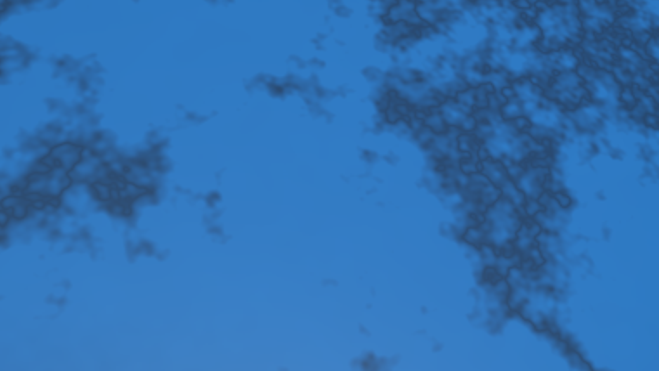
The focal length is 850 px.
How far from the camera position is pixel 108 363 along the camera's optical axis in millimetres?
193

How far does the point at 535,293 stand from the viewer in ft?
0.727

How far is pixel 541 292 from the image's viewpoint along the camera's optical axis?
22.2 centimetres

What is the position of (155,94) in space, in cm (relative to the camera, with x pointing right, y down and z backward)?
(-4.6, -2.4, -23.0)

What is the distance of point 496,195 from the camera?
23.5cm

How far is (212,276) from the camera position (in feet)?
0.682

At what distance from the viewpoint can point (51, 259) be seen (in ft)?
0.666

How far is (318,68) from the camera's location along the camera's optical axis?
0.245 meters

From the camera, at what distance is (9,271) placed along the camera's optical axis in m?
0.200

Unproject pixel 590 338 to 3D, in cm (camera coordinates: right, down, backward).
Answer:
(6.9, 4.0, -21.8)

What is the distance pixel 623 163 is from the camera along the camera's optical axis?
0.249m

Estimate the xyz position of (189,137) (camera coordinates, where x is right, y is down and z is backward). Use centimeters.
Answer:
(-3.6, -1.2, -22.6)
